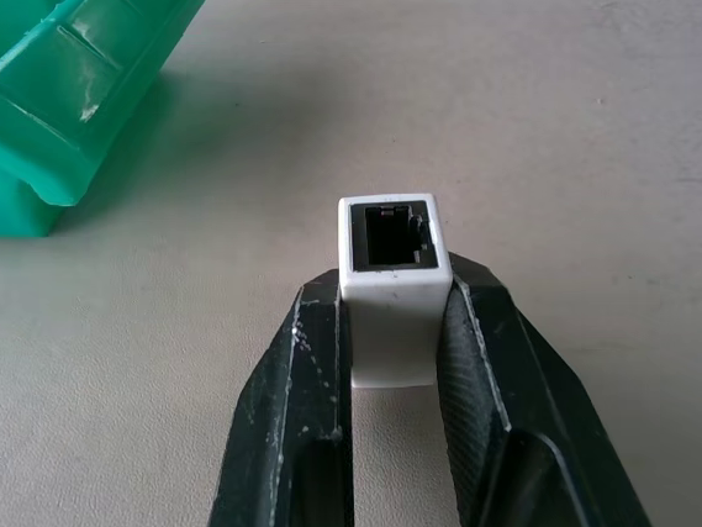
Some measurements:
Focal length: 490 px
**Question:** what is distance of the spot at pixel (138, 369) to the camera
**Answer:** Approx. 0.10 m.

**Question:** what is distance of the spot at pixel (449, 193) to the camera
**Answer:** Approx. 0.14 m.

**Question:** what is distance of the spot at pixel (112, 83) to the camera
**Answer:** Approx. 0.13 m.

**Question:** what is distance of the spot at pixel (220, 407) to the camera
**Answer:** Approx. 0.10 m.

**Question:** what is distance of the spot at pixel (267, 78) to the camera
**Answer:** Approx. 0.18 m.

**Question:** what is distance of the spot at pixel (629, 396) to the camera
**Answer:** Approx. 0.09 m.

